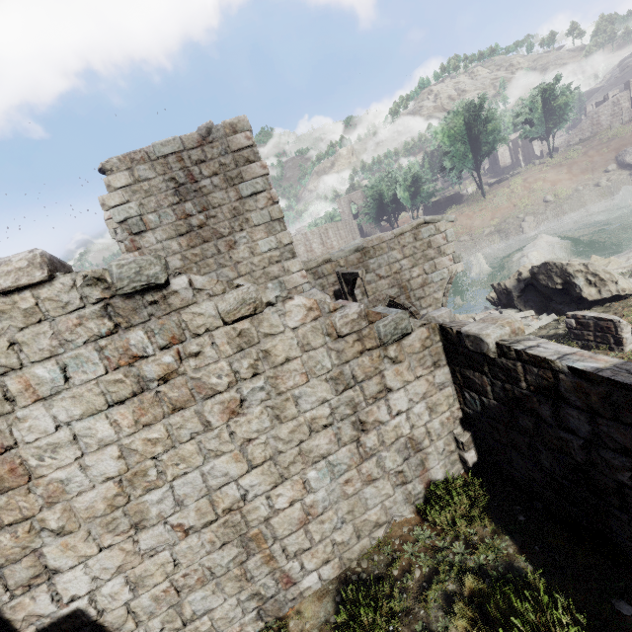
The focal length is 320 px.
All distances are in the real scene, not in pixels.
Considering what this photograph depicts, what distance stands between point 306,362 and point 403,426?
94.9 inches

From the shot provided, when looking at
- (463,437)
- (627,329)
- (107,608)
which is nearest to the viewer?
(107,608)

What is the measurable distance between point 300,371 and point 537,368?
351 centimetres

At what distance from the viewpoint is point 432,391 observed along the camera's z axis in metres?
6.31

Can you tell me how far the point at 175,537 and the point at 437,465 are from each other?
16.3ft

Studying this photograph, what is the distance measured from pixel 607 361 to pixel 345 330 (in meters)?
3.53

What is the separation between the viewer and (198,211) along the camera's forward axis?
358 inches

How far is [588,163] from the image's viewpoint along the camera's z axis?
37688 mm

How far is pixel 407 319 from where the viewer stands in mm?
5883

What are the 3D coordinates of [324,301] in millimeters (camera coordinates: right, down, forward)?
(144, -246, 5418)

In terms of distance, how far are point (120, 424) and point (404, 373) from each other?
4.77 meters

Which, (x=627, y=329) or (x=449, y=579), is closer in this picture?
(x=449, y=579)

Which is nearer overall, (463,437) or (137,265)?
(137,265)

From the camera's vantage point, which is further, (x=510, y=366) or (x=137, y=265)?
(x=510, y=366)

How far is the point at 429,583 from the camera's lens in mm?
5125

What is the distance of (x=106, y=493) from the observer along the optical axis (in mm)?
4547

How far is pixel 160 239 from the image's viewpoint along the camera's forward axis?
902cm

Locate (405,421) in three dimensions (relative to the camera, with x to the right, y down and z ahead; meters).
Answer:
(1.74, 2.04, 6.14)

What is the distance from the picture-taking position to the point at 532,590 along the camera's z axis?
436 centimetres

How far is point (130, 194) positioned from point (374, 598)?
10.7 meters

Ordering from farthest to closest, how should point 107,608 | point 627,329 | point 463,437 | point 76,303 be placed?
point 627,329, point 463,437, point 107,608, point 76,303

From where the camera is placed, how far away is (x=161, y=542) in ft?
15.8

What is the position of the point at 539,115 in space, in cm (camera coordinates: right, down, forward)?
(2942, -2643, 4156)
